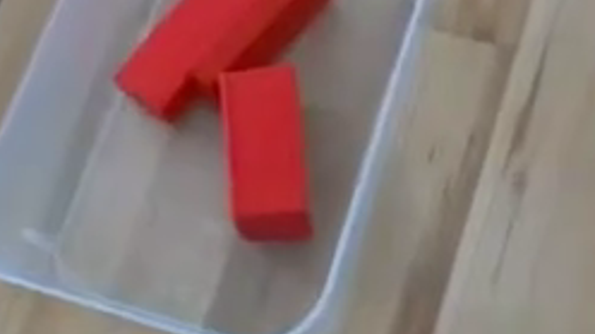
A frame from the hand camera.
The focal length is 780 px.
real length of the red block @ (262, 102)?
Answer: 6.7cm
Say how far the white plastic tray @ (80, 212) is from the red block @ (262, 102).
Answer: 9.5cm
Ignore everything else; how wide is the red block @ (262, 102)?
Answer: 2.8cm
If I'm looking through this camera, how far away is the white plastic tray @ (80, 212)?
Answer: 33.2cm
the depth at the red block @ (262, 102)?
Answer: 30.1cm
